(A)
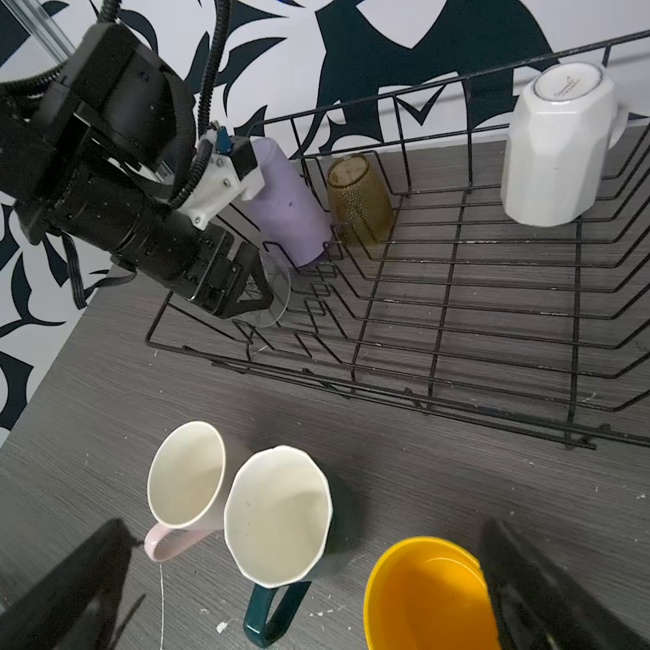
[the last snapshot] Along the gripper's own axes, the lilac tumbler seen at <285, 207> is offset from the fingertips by 1.9 cm left, 1.6 cm up and 36.8 cm forward.
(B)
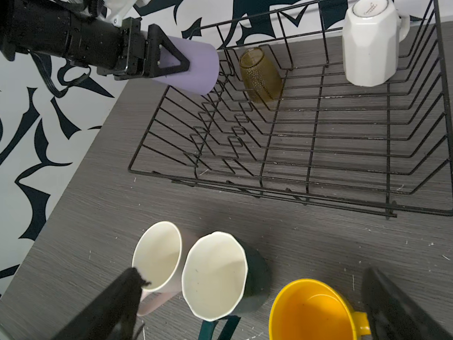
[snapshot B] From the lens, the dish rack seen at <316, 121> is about 44.4 cm away.
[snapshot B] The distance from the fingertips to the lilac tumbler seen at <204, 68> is 37.4 cm.
